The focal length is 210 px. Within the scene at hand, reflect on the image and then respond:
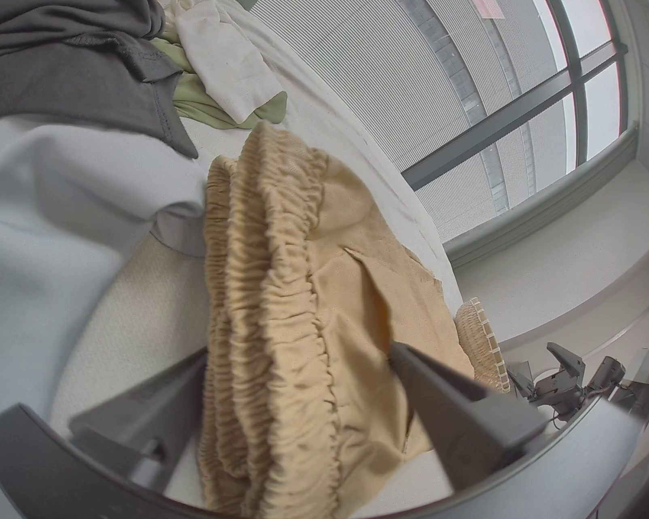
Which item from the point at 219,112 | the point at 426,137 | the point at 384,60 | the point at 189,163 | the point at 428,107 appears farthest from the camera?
the point at 426,137

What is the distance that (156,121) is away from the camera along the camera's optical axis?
2.45 inches

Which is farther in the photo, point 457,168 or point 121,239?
point 457,168

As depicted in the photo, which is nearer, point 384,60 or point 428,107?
point 384,60

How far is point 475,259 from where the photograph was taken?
5.641 feet

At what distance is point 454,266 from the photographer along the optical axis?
5.882 ft

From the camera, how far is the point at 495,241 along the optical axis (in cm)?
152.7

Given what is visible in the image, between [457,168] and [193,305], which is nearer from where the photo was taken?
[193,305]

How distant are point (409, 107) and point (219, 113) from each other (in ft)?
4.158

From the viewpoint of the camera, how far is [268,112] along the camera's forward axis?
0.589 ft

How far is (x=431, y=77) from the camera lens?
0.828m

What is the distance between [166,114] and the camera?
0.230ft

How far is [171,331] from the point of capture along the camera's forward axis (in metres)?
0.067

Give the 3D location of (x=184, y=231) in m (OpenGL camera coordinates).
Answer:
(-0.061, 0.011, -0.078)

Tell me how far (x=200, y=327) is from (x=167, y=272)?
0.027m

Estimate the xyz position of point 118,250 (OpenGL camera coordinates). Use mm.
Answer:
(-71, 1, -52)

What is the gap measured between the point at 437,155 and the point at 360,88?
659 millimetres

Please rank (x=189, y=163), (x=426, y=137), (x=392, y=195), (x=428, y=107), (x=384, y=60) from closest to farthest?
(x=189, y=163) < (x=392, y=195) < (x=384, y=60) < (x=428, y=107) < (x=426, y=137)

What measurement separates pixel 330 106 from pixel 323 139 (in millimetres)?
239

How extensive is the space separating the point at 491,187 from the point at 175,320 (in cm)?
184.4

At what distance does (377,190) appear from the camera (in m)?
0.379

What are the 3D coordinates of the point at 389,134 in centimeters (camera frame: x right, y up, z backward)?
(40.6, 74.0, -110.7)

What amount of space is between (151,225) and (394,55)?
4.260 ft
